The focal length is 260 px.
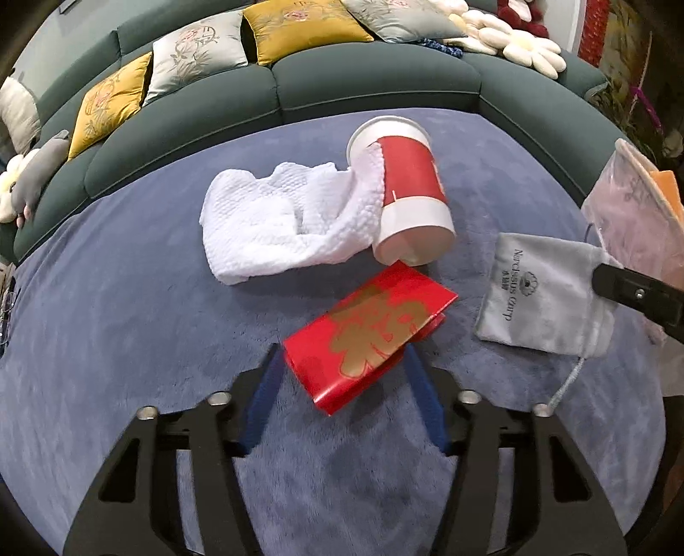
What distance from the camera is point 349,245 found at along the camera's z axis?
13.5 cm

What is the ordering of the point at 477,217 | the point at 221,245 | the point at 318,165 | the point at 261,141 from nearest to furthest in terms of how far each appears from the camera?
the point at 221,245, the point at 477,217, the point at 318,165, the point at 261,141

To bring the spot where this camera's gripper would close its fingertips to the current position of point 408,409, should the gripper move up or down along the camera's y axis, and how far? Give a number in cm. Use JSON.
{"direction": "down", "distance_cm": 3.6}

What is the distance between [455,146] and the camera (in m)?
0.246

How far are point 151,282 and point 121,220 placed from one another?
13.6 centimetres

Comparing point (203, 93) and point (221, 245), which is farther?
point (203, 93)

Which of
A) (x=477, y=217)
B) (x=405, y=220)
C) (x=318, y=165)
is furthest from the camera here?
(x=318, y=165)

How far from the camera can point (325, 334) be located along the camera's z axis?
0.135 metres

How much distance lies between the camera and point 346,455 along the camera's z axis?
0.114 metres

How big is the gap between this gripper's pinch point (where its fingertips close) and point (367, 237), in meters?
0.057

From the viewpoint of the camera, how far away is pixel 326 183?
6.35 inches

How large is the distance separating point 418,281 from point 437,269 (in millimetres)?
34

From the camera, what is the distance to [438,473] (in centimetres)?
10.4

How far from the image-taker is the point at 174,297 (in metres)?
0.168

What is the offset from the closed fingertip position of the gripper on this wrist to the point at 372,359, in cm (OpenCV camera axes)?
(1.3, 0.3, -1.4)

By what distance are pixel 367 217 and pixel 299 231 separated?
0.046 meters

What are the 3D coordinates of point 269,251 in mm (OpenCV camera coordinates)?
(-42, -15, 146)

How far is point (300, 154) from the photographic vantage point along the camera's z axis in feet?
0.805

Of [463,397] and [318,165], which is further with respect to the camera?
[318,165]

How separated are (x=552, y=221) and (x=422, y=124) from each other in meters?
0.189

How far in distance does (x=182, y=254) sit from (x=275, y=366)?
5.80 inches

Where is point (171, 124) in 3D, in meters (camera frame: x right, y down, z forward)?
(-0.483, -0.429, 0.530)

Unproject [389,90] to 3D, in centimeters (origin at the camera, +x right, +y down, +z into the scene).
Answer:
(13.5, -54.2, 61.9)

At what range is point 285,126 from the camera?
0.926ft

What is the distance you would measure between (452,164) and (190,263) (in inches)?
9.98

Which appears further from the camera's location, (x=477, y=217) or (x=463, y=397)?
(x=477, y=217)

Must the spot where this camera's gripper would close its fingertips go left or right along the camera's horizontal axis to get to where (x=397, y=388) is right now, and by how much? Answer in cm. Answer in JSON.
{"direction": "right", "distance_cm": 2.9}
